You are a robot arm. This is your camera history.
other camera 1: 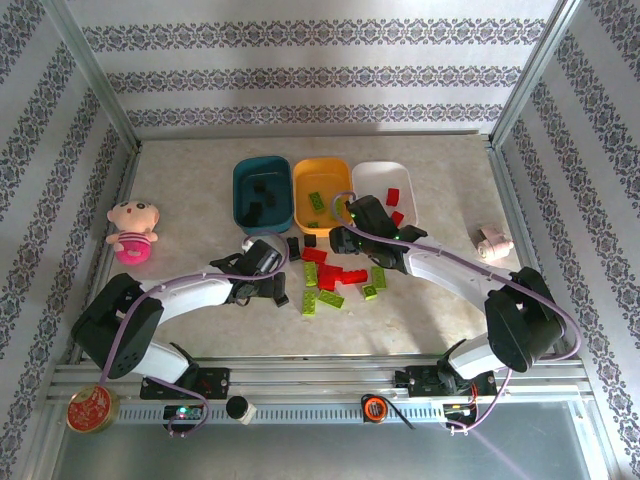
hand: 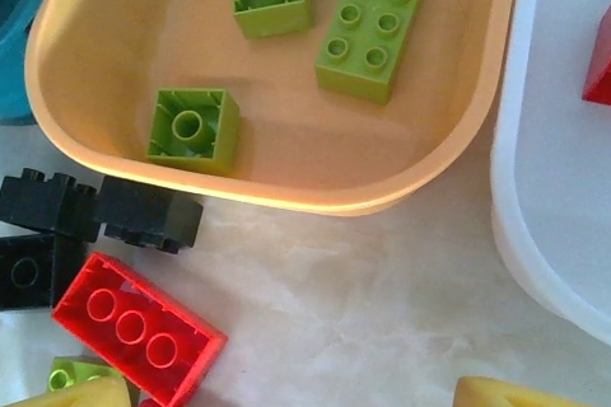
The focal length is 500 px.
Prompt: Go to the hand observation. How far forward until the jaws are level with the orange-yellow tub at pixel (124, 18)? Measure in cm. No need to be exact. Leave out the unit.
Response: 17

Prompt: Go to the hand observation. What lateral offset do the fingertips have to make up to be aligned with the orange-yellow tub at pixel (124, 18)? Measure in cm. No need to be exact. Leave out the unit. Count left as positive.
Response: 7

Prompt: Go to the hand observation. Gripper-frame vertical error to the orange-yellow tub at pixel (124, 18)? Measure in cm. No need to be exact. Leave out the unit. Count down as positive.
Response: -5

